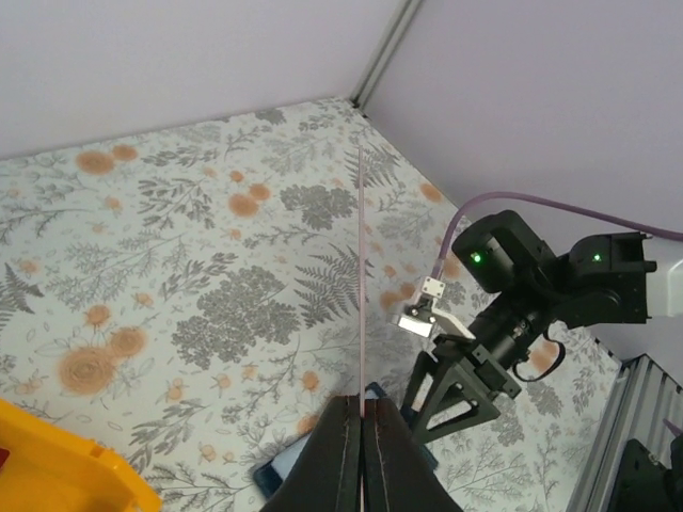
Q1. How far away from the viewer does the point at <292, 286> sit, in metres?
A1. 0.567 metres

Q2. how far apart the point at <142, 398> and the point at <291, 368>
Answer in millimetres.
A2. 150 millimetres

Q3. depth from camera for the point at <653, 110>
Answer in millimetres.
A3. 668 millimetres

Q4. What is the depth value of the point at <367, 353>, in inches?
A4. 21.8 inches

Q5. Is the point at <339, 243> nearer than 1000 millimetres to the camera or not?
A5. yep

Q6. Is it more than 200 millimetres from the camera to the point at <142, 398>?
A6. yep

